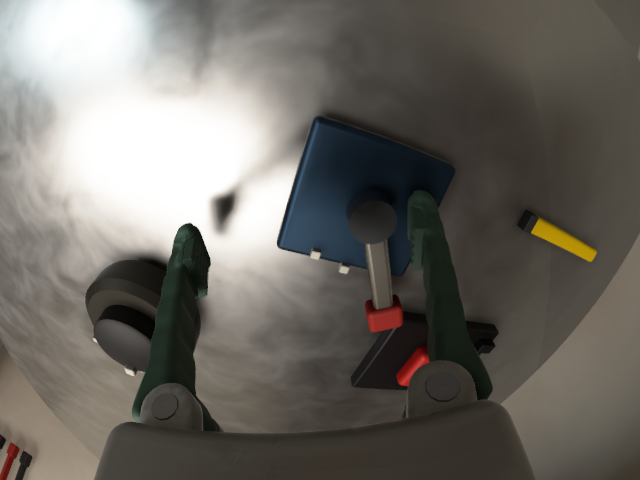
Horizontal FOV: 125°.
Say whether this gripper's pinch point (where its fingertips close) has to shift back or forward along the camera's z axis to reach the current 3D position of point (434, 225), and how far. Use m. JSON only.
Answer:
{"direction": "back", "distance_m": 0.039}

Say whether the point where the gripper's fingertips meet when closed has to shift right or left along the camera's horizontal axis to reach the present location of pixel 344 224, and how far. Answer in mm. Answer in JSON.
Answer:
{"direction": "right", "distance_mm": 25}

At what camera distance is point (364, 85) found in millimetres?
155

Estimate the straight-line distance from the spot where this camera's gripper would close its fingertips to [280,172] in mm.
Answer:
39

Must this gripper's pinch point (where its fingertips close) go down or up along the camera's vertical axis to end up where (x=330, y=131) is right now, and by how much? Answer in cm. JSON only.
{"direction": "up", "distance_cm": 5.3}

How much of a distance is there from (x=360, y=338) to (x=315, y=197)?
154mm

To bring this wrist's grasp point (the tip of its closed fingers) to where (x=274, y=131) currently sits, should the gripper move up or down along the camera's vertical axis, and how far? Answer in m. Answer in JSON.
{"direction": "up", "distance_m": 0.059}

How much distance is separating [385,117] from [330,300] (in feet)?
0.48

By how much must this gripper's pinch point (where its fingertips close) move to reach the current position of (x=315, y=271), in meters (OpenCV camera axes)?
(0.006, 0.031, 0.045)

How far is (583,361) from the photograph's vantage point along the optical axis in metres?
0.37

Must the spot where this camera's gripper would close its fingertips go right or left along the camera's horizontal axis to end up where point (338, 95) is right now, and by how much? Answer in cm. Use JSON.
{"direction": "right", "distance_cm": 2.1}

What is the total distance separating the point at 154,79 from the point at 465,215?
0.771 ft

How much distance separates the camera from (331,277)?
0.23 metres

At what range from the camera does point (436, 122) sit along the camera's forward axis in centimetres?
16.7

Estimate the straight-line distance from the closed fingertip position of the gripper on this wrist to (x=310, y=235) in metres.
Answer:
0.01

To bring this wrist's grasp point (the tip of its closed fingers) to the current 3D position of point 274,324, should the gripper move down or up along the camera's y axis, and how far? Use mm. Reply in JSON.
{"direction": "down", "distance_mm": 81}

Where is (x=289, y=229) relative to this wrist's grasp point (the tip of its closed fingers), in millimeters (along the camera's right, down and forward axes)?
(-10, 0, 9)

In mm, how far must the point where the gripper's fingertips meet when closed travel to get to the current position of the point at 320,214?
14

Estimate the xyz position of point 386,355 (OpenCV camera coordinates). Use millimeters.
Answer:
(63, 109, 257)

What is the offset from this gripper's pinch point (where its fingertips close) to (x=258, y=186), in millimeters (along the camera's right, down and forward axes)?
(-30, -28, 9)
